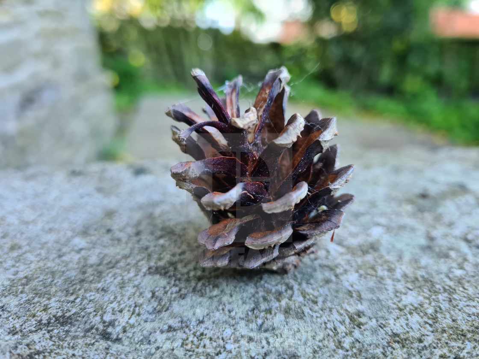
- Check the length of the pine cone near 259,176. I need it in inches.
- 2.0 inches
